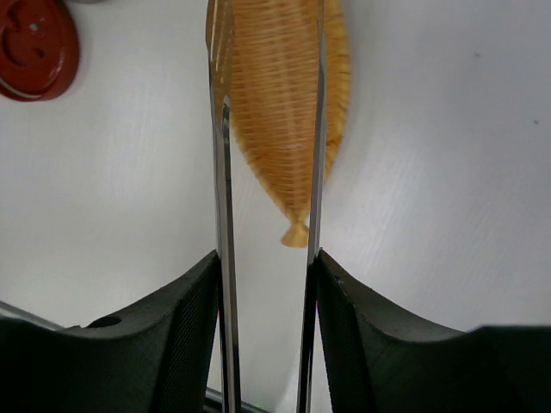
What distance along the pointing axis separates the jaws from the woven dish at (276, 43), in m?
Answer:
0.209 m
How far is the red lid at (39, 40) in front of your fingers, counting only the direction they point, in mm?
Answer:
256 mm
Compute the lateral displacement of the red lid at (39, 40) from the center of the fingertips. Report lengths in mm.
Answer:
Left: 226 mm
